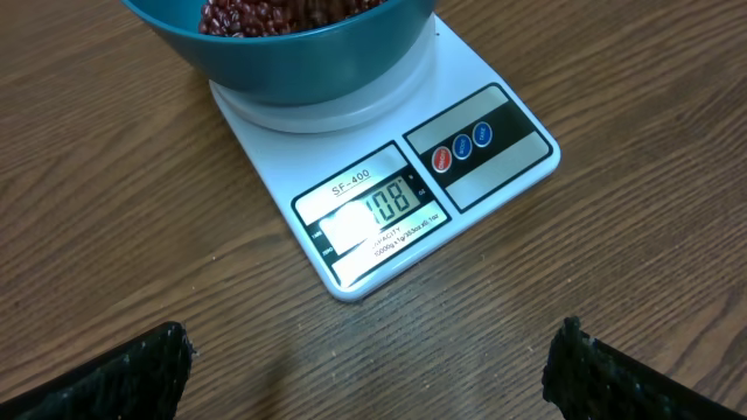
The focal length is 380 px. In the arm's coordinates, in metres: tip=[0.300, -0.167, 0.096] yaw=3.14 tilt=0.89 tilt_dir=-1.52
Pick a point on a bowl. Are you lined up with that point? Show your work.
Bowl: at (305, 68)
Going straight down, the gripper lands at: (386, 365)
Offset right in the picture ≈ -0.030 m
Offset up in the picture ≈ 0.112 m
Picture right, in the arm's axes = (cos(yaw), sin(yaw)) = (cos(3.14), sin(3.14)) = (-1.000, 0.002)
Picture up, in the arm's axes = (-sin(yaw), cos(yaw)) = (-0.002, -1.000)
Move = offset right × picture right + offset up × picture up = -0.030 × (-1.000, 0.002) + 0.112 × (-0.002, -1.000) = (0.030, -0.112) m
New position = tip + move = (0.300, -0.167) + (0.030, -0.112) = (0.330, -0.279) m
Distance to move = √(0.030² + (-0.112)²) = 0.116 m
Lined up (within 0.02 m)? 0.116 ≥ 0.02, so no
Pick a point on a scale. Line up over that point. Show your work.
Scale: at (392, 162)
Going straight down, the gripper lands at: (386, 365)
Offset right in the picture ≈ 0.005 m
Offset up in the picture ≈ 0.104 m
Picture right, in the arm's axes = (cos(yaw), sin(yaw)) = (cos(3.14), sin(3.14)) = (-1.000, 0.002)
Picture up, in the arm's axes = (-sin(yaw), cos(yaw)) = (-0.002, -1.000)
Move = offset right × picture right + offset up × picture up = 0.005 × (-1.000, 0.002) + 0.104 × (-0.002, -1.000) = (-0.005, -0.104) m
New position = tip + move = (0.300, -0.167) + (-0.005, -0.104) = (0.295, -0.271) m
Distance to move = √((-0.005)² + (-0.104)²) = 0.104 m
Lined up already (within 0.02 m)? 0.104 ≥ 0.02, so no
